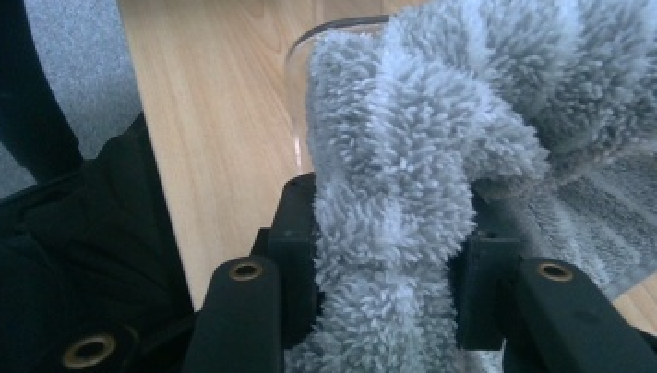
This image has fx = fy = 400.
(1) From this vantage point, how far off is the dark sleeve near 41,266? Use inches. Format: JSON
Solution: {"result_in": 11.1}
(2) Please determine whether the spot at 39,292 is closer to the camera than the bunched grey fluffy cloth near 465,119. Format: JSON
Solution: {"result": false}
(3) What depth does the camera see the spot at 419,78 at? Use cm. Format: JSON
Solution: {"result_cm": 8.0}
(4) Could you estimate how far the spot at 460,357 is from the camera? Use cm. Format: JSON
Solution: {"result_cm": 7.7}
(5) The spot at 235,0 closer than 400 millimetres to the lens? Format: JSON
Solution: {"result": true}
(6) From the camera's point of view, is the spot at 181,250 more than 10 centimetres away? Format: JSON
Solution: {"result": true}
